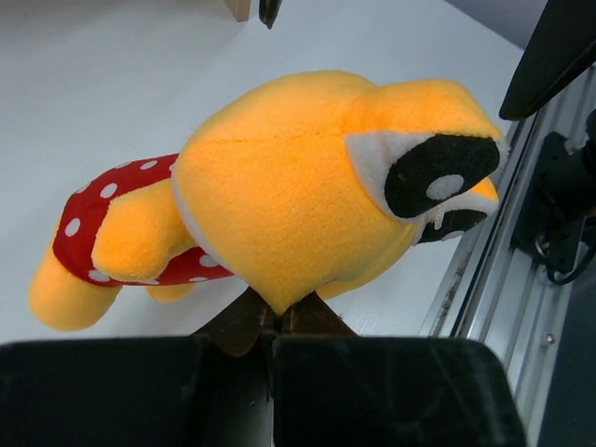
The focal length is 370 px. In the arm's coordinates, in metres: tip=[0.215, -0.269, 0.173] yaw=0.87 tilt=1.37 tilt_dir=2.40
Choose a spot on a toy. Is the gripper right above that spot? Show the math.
Toy: pixel (309, 183)
Spot straight below the gripper: (286, 268)
Error right in the picture ≈ -0.005 m, ignoring height (the point only appears right of the landing spot because of the viewpoint)
Error up in the picture ≈ -0.004 m
Picture right, in the arm's axes = (cos(yaw), sin(yaw)) = (cos(0.87), sin(0.87)) = (0.645, 0.764)
Picture up, in the arm's axes = (-sin(yaw), cos(yaw)) = (-0.764, 0.645)
Move = error right · picture right + error up · picture up = -0.005 · (0.645, 0.764) + (-0.004) · (-0.764, 0.645) = (0.000, -0.006) m
Target = tip + move = (0.215, -0.269) + (0.000, -0.006) = (0.215, -0.275) m
Distance to move = √(0.000² + (-0.006)²) = 0.006 m
Lined up (within 0.02 m)? 0.006 < 0.02, so yes
